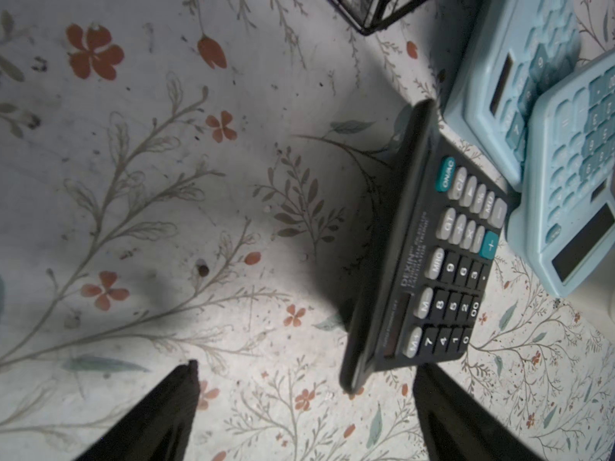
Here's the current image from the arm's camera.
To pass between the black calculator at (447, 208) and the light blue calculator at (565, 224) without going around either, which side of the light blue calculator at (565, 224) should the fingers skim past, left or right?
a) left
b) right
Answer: a) left
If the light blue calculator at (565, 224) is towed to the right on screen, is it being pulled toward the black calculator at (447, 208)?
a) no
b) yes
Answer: a) no
